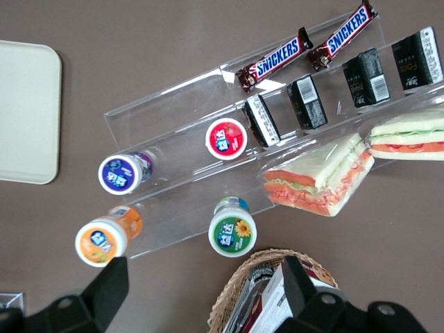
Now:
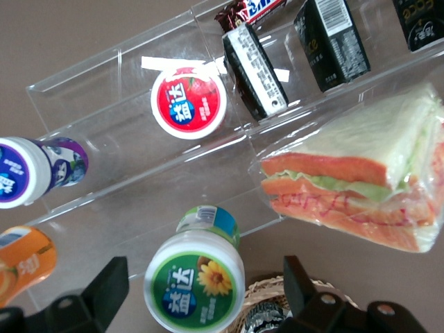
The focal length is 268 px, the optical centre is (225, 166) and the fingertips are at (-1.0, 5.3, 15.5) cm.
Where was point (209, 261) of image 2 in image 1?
[240, 220]
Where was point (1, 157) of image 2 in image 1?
[120, 166]
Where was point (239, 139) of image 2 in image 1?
[252, 159]
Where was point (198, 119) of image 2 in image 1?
[231, 149]
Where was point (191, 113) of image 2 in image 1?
[228, 146]
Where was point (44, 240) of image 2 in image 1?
[137, 214]
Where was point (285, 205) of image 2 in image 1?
[276, 196]
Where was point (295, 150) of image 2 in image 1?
[282, 169]
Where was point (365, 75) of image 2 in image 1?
[324, 126]
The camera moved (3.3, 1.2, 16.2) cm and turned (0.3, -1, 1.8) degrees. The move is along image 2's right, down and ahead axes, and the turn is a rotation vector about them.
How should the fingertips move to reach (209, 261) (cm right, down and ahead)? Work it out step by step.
Same point in image 1: (240, 220)
Lens distortion: small
With the camera's turn undone = (240, 220) rotated by (-0.3, 1, -1.8) degrees = (246, 221)
Parallax in y = 221 - 261 = -40 px
Pixels from centre = 221 - 166 = 55 px
Depth = (focal length · move down - pixels from centre · move ahead) / parallax = (268 · 1.2 - 55 · 16.2) / (-40) = (321.6 - 891) / (-40) = -569.4 / (-40) = 14.2 cm
Right of the camera = (x - centre x) · depth / focal length = (209 - 225) · 14.2 / 268 = -0.8 cm
Down from the camera = (y - centre y) · depth / focal length = (261 - 166) · 14.2 / 268 = 5.0 cm
Offset = (right, down, depth) - fingertips = (-0.8, 5.0, 14.2) - (-1.0, 5.3, 15.5) = (0.2, -0.3, -1.3) cm
Between the fingers? yes
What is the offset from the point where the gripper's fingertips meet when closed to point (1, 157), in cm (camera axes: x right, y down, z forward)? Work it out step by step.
Same point in image 1: (120, 166)
Lens distortion: small
With the camera's turn undone = (120, 166) rotated by (-0.3, 1, -1.8) degrees = (125, 171)
Parallax in x = 125 - 1 = 124 px
Pixels from centre = 125 - 225 = -100 px
Depth = (focal length · move right - pixels from centre · move ahead) / parallax = (268 · 3.3 - (-100) · 16.2) / 124 = (884.4 - (-1620)) / 124 = 2504.4 / 124 = 20.2 cm
Right of the camera ≈ -17.1 cm
Down from the camera ≈ -0.7 cm
Offset = (right, down, depth) - fingertips = (-17.1, -0.7, 20.2) - (-1.0, 5.3, 15.5) = (-16.1, -6.0, 4.7) cm
Between the fingers? no
